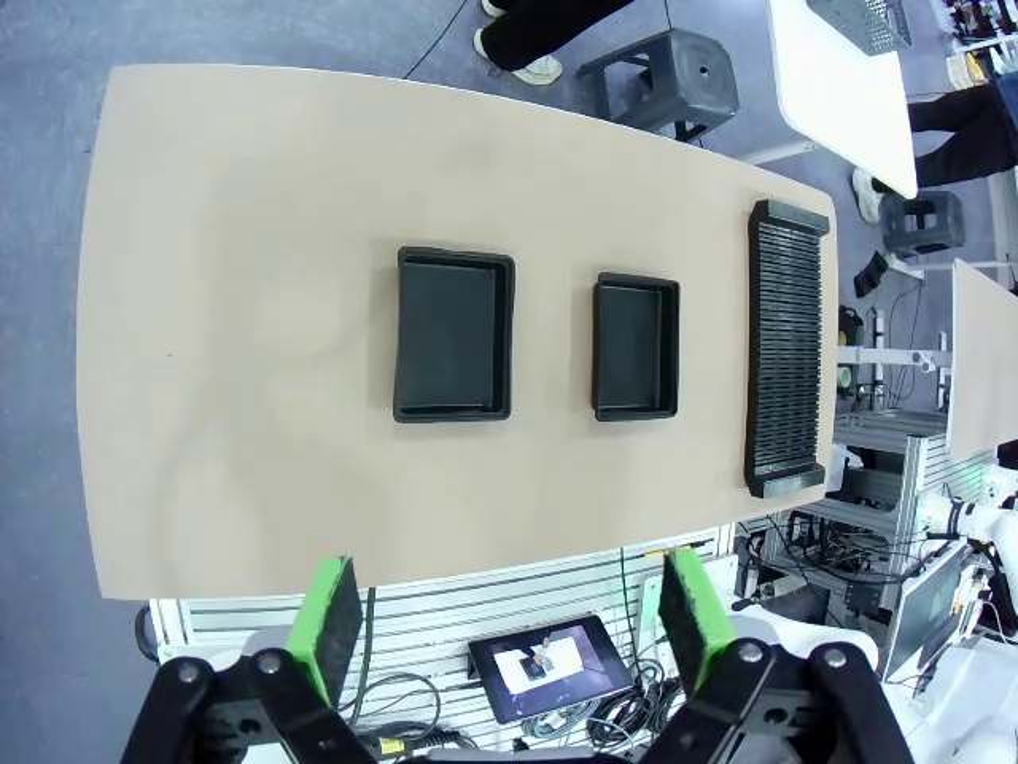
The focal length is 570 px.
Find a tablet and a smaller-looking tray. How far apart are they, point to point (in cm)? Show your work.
Tablet: pixel (535, 672), depth ≈ 82.8 cm
Smaller-looking tray: pixel (633, 306), depth ≈ 76.2 cm
Difference across the image ≈ 57.2 cm
Depth difference = 82.8 − 76.2 = 6.6 cm
Straight-line distance = √(difference across the image² + depth difference²) = √(57.2² + 6.6²) = 57.6 cm
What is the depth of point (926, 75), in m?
2.867
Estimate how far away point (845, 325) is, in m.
2.400
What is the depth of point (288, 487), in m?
0.591
